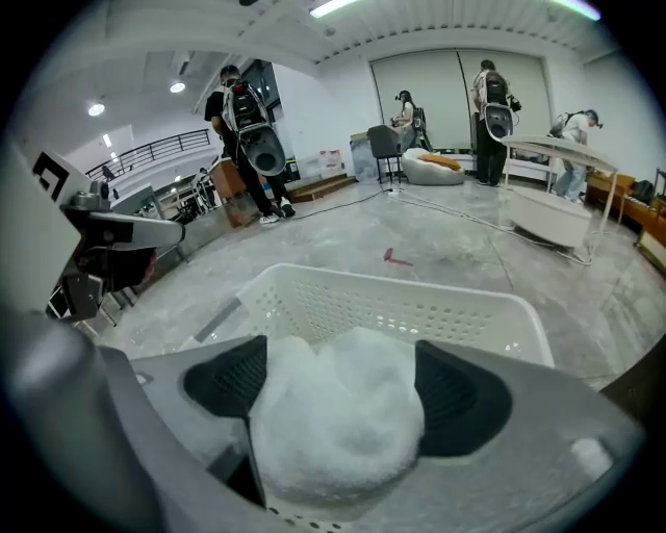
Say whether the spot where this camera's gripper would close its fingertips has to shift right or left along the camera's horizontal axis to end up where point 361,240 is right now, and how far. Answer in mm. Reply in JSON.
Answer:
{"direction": "right", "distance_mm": 123}

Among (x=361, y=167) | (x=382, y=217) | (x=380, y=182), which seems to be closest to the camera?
(x=382, y=217)

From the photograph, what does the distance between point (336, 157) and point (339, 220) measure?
277.7cm

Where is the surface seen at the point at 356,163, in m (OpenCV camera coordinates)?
(0.367, -1.883, 2.733)

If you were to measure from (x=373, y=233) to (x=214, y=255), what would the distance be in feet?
3.989

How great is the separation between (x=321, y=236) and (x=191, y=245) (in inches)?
62.52

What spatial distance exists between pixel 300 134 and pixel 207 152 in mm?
5126

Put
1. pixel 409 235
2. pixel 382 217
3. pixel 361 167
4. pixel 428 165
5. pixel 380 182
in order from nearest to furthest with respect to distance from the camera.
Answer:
pixel 409 235
pixel 382 217
pixel 428 165
pixel 380 182
pixel 361 167

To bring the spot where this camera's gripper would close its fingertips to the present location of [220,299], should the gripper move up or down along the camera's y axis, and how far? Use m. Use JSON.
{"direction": "down", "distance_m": 0.105}

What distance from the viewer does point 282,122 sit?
3544 mm

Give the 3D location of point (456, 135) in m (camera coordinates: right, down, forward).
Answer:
(2.235, -2.375, 2.058)

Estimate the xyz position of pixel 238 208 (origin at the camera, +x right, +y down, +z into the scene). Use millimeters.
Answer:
(-1114, -605, 1570)

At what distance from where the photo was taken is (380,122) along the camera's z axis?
2.496 metres

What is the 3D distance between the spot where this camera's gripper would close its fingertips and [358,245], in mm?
628

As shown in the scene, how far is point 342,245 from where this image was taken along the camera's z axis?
0.744m

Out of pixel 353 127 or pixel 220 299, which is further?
pixel 353 127

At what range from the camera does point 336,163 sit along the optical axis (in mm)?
3059

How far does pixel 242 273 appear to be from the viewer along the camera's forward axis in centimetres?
72.0

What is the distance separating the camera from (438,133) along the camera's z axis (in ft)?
7.251

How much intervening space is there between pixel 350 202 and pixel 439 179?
3.741 feet

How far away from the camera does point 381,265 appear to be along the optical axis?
0.545m

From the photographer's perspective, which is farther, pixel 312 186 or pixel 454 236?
pixel 312 186

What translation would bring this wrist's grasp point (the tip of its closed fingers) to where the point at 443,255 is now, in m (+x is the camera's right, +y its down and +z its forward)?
(0.396, -0.077, 0.407)

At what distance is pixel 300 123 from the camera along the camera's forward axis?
3107mm

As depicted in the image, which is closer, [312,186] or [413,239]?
[413,239]

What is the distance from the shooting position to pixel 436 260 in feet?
1.645

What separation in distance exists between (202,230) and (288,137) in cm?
398.7
